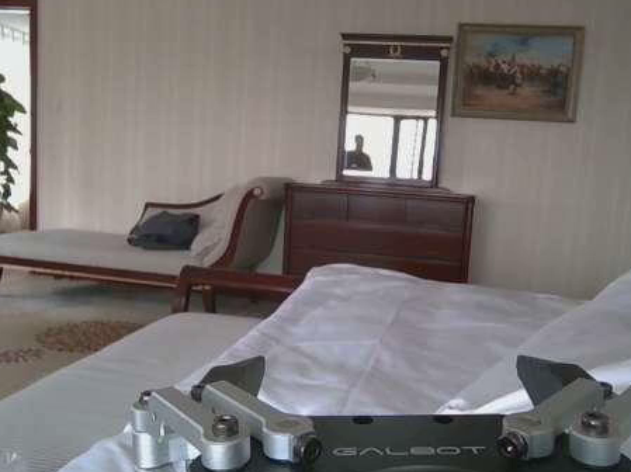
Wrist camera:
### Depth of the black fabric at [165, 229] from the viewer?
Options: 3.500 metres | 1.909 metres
3.500 metres

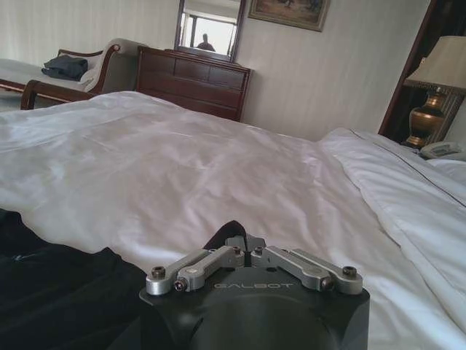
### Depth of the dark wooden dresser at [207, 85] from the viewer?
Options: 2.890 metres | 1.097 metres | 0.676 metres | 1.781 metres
2.890 metres

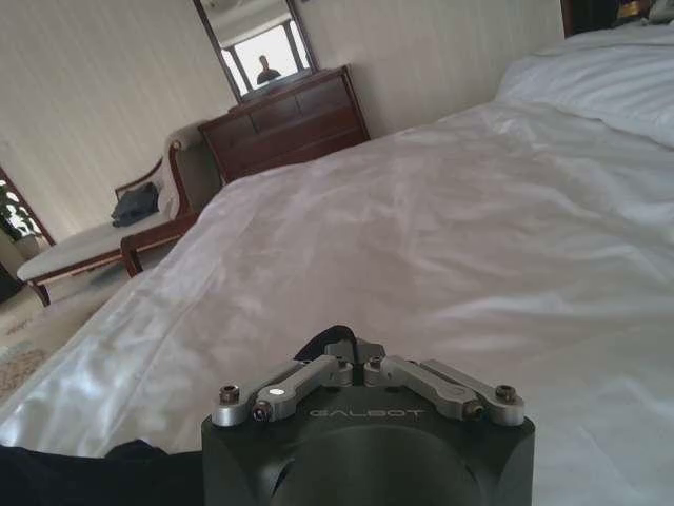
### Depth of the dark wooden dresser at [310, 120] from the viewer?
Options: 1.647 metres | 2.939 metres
2.939 metres

